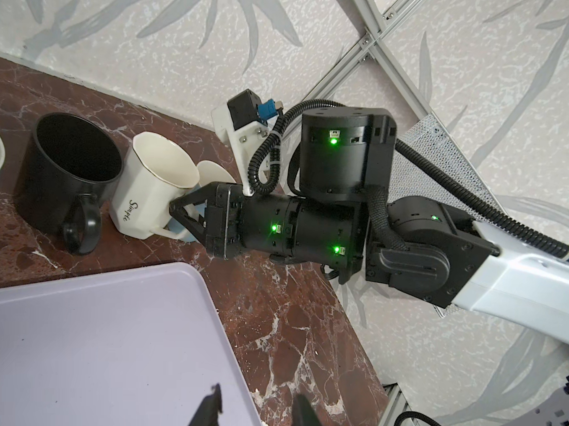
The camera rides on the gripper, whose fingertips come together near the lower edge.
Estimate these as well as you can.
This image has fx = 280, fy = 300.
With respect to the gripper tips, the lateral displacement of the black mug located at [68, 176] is 17.1 cm to the left.
